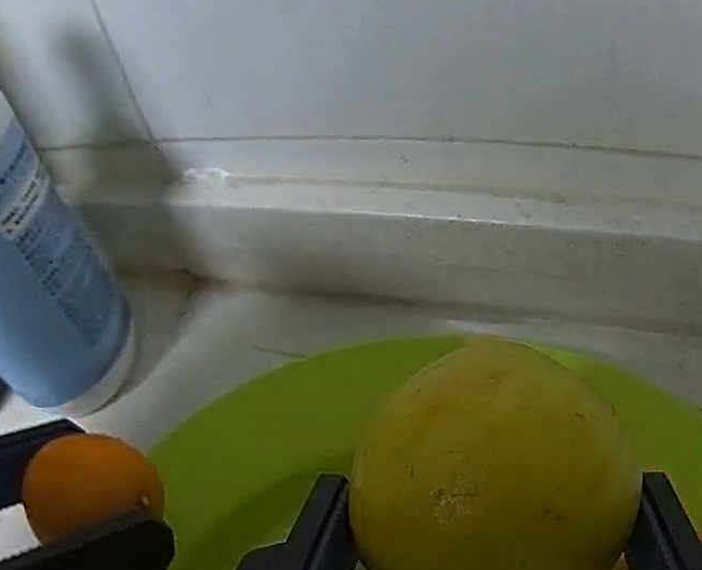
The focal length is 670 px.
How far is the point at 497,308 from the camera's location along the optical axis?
0.23 metres

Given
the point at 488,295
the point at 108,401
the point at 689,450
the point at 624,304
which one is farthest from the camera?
the point at 108,401

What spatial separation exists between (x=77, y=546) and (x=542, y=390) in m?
0.09

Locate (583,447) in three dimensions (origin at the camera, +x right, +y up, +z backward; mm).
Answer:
(34, -24, -93)

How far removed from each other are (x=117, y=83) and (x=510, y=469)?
211 mm

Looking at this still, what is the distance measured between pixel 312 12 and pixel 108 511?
0.473 ft

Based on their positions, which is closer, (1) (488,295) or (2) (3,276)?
(2) (3,276)

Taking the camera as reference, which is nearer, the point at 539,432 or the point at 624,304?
the point at 539,432

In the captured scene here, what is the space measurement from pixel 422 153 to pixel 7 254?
0.14 metres

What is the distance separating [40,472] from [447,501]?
10.0 cm

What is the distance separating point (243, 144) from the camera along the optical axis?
238 mm

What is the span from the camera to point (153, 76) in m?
0.23

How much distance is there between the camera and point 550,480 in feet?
0.30

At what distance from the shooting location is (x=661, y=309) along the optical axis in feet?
0.66

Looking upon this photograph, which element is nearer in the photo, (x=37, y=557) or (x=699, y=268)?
(x=37, y=557)

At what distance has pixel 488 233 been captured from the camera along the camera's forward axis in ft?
0.68

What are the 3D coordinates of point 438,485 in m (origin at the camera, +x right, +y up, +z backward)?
(0.012, -0.030, -0.095)

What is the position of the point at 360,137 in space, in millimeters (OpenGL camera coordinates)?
(2, 48, -217)

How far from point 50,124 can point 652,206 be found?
0.802 ft

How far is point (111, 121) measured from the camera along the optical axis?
0.25 m

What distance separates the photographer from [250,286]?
0.899ft

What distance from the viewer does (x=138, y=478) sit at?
0.14 metres

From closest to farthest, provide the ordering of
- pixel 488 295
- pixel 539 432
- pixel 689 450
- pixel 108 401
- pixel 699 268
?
pixel 539 432 → pixel 689 450 → pixel 699 268 → pixel 488 295 → pixel 108 401
